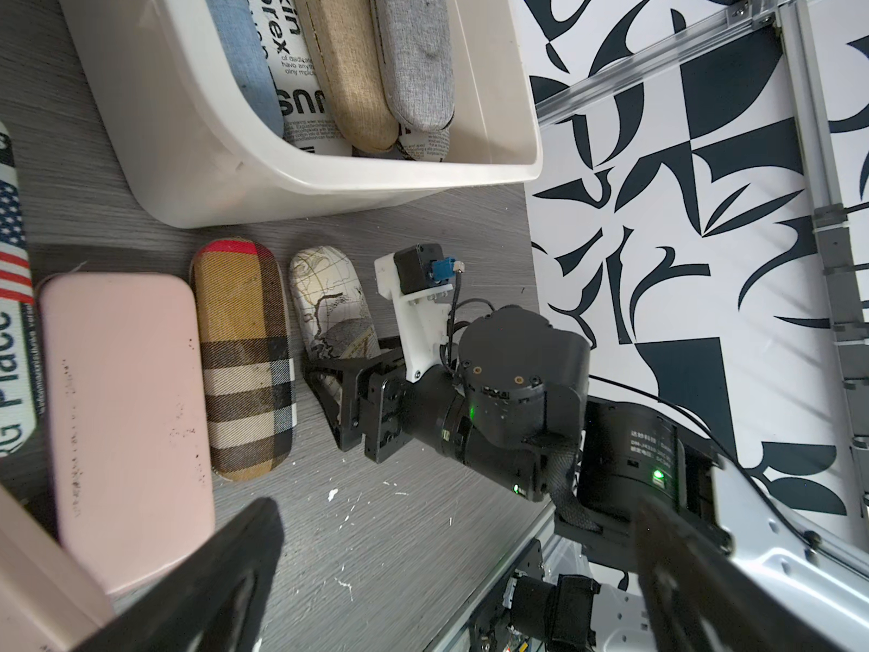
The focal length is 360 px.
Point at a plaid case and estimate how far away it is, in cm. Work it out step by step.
Location: (236, 275)
Opposite edges: (232, 239), (259, 474)
Apparent span = √((259 - 232)² + (474 - 239)²) = 237 px
Real span ≈ 15.4 cm
Distance = focal length · real span / apparent span = 360 · 15.4 / 237 = 23.4 cm
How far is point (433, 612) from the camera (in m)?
0.417
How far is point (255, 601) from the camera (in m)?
0.086
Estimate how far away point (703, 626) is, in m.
0.072
